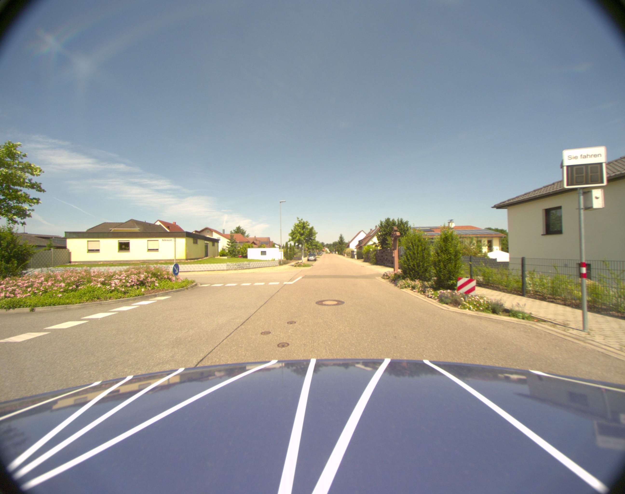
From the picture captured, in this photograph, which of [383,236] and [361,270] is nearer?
[361,270]

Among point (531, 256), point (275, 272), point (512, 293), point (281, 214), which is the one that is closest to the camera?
point (512, 293)

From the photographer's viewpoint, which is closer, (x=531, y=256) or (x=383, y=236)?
(x=531, y=256)

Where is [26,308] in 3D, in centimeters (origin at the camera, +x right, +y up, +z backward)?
(-865, -176, -662)

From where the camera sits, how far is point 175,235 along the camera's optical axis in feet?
84.1

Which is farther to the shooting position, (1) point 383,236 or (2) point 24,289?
(1) point 383,236

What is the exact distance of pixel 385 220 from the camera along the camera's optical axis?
23.8 meters

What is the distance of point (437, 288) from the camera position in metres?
7.44

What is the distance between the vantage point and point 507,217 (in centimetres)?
1367

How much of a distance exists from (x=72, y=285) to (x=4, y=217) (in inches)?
276

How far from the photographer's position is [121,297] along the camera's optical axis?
8129 mm

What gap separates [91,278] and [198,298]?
14.4 feet

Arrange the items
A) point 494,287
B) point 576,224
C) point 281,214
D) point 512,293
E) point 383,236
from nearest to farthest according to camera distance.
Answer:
point 512,293 < point 494,287 < point 576,224 < point 383,236 < point 281,214

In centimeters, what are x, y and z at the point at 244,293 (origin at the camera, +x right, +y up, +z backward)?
(-296, -187, -938)

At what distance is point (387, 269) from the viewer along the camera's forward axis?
798 inches

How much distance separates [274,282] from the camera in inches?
495

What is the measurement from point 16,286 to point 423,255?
15.4m

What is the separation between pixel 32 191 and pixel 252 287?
1357cm

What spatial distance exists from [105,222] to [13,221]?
4024cm

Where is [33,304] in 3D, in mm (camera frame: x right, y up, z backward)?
(-8558, -1690, -6707)

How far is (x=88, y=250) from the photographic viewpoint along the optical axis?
24456 millimetres

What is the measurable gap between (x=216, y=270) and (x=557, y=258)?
77.9ft

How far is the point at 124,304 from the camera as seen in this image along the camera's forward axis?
25.0ft
